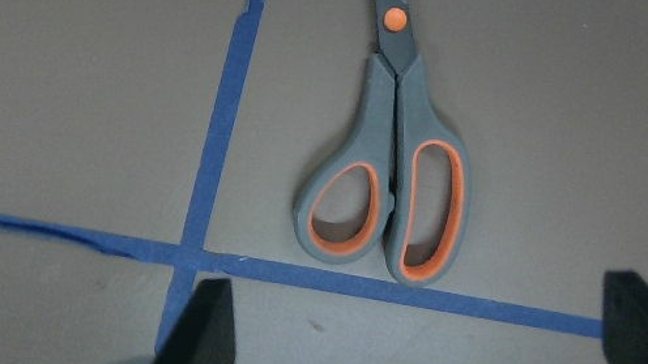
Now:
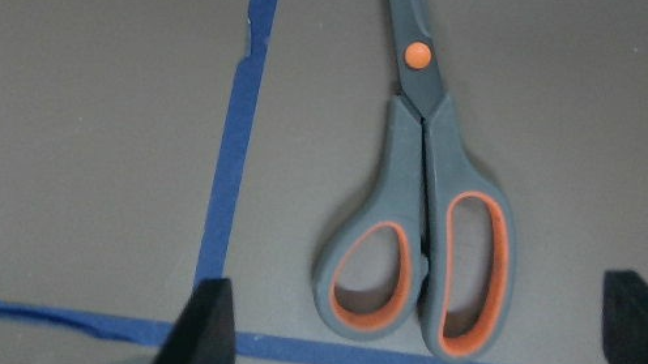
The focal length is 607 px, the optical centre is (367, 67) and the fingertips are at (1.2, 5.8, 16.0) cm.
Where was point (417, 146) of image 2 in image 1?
[390, 98]
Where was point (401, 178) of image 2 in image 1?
[375, 125]
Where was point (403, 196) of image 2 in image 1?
[375, 141]
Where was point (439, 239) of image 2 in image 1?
[405, 180]
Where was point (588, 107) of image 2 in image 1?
[540, 72]
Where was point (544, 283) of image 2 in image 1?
[493, 222]
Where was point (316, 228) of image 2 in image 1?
[299, 166]
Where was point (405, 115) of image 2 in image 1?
[381, 71]
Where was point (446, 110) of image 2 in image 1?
[417, 68]
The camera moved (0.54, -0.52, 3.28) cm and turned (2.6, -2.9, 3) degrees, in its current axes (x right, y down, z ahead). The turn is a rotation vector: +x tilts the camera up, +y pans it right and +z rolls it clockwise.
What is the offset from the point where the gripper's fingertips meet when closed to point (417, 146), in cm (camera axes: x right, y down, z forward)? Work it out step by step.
Match in image 1: (390, 98)
Lens distortion: small
Without the rotation = (390, 98) rotated by (-2.6, 2.9, -3) degrees = (423, 124)
Disparity in y = 124 - 146 = -22 px
Pixels from centre = 124 - 67 = 57 px
Depth = (focal length * move down - pixels from centre * move ahead) / disparity = (607 * (-0.52) - 57 * 3.28) / (-22) = (-315.64 - 186.96) / (-22) = -502.6 / (-22) = 22.8 cm
Right of the camera = (x - centre x) * depth / focal length = (417 - 367) * 22.8 / 607 = 1.9 cm
Down from the camera = (y - centre y) * depth / focal length = (146 - 67) * 22.8 / 607 = 3.0 cm
Offset = (right, down, depth) - fingertips = (1.9, 3.0, 22.8) - (1.2, 5.8, 16.0) = (0.7, -2.8, 6.8) cm
Between the fingers? no
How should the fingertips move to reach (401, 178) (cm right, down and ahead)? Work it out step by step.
Match in image 1: (375, 125)
Lens distortion: small
Without the rotation = (375, 125) rotated by (-2.6, 2.9, -3) degrees = (410, 152)
Disparity in y = 152 - 178 = -26 px
Pixels from centre = 152 - 67 = 85 px
Depth = (focal length * move down - pixels from centre * move ahead) / disparity = (607 * (-0.52) - 85 * 3.28) / (-26) = (-315.64 - 278.8) / (-26) = -594.44 / (-26) = 22.9 cm
Right of the camera = (x - centre x) * depth / focal length = (401 - 367) * 22.9 / 607 = 1.3 cm
Down from the camera = (y - centre y) * depth / focal length = (178 - 67) * 22.9 / 607 = 4.2 cm
Offset = (right, down, depth) - fingertips = (1.3, 4.2, 22.9) - (1.2, 5.8, 16.0) = (0.1, -1.6, 6.9) cm
Between the fingers? no
